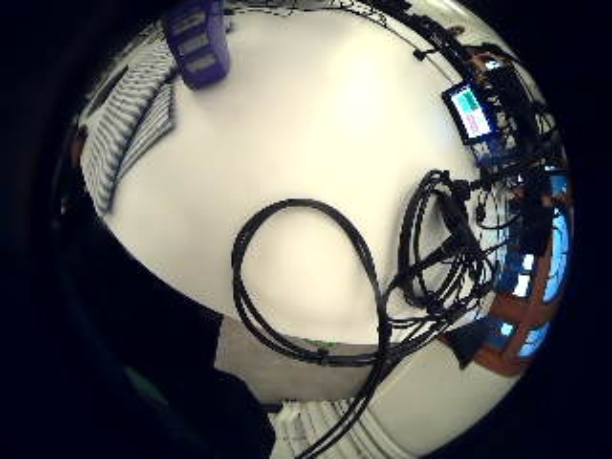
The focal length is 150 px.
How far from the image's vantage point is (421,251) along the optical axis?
0.174 meters

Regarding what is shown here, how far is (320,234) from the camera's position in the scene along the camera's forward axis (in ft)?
0.460

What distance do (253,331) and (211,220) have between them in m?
0.109

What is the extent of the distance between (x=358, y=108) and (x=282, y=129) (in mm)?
102

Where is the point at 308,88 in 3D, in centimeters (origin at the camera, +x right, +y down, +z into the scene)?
(-0.3, -15.0, 13.1)

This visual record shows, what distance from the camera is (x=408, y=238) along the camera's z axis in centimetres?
14.3

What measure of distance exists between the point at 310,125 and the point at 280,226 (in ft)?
0.348

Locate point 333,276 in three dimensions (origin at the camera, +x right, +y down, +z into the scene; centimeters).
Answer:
(2.3, 5.7, 14.5)

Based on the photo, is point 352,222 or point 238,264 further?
point 352,222

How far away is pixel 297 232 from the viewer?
0.442ft

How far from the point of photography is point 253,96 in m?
0.116

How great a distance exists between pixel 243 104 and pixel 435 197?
0.894ft

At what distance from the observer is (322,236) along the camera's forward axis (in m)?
0.141

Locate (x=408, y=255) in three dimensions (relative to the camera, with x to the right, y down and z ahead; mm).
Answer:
(108, 39, 143)

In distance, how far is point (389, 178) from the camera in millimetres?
159

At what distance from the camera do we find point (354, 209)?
148 mm

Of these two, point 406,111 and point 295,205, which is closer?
point 295,205

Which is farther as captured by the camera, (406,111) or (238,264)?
(406,111)

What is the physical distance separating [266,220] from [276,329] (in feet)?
0.383

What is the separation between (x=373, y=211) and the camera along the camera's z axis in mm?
154

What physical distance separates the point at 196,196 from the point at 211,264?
2.48 inches
